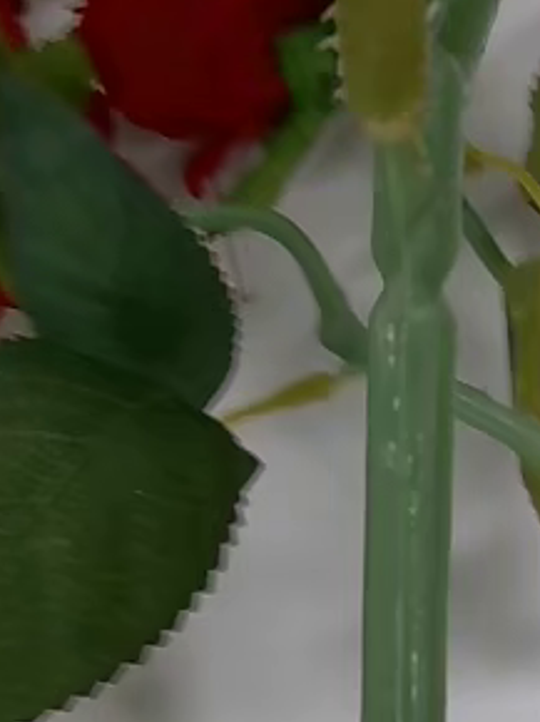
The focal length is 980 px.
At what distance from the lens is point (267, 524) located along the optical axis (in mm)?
229

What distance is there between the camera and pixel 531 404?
7.73 inches

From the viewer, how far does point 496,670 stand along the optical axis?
0.197 metres

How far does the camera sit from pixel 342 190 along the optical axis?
0.234 m

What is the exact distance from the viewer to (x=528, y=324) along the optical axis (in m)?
0.198

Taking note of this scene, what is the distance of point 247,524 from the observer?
9.10 inches

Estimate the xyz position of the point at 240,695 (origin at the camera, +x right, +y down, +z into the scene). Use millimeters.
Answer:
(-7, 78, 223)

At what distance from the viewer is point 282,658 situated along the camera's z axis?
0.221 m

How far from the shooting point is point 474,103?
0.760ft

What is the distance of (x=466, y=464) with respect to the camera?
8.26 inches

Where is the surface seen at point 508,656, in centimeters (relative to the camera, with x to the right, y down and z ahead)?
(5.0, 6.2, 19.6)
